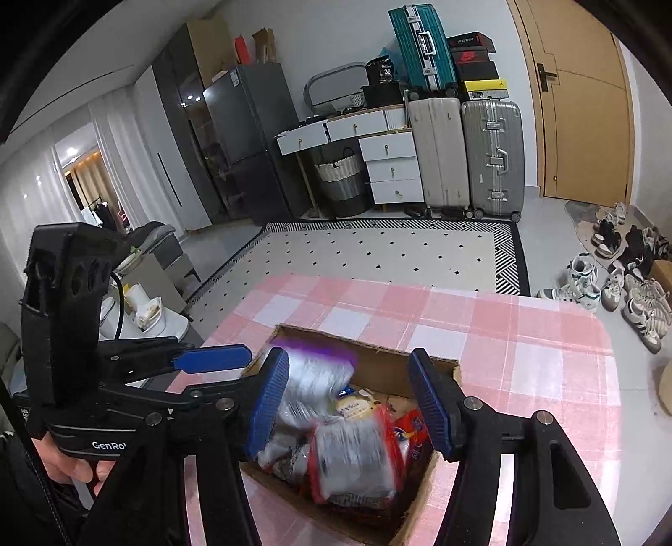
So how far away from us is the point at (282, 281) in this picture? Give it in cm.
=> Around 68.0 cm
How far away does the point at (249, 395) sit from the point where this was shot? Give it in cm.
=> Around 8.3 cm
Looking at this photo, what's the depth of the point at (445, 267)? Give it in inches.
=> Around 56.5 in
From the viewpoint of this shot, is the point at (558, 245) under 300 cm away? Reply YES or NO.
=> YES
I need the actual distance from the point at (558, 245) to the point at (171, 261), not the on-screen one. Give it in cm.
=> Around 305.2 cm
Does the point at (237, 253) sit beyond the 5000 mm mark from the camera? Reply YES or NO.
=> NO
